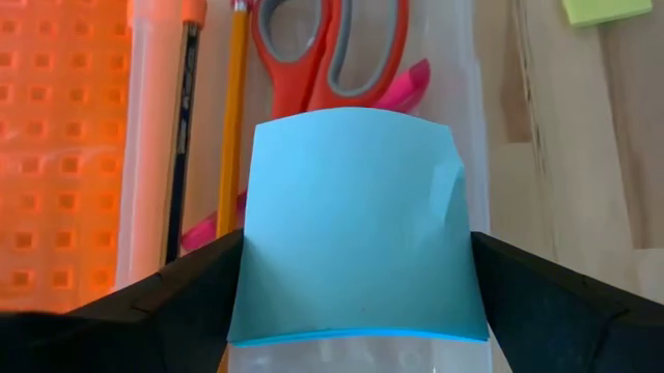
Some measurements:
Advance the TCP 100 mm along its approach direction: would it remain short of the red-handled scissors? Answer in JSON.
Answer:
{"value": false}
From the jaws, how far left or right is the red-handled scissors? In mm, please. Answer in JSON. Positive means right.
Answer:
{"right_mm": -23}
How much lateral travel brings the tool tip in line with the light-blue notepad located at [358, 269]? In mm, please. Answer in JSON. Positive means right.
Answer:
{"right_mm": -4}
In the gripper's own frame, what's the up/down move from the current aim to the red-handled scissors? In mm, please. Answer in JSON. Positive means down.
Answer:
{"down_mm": -53}
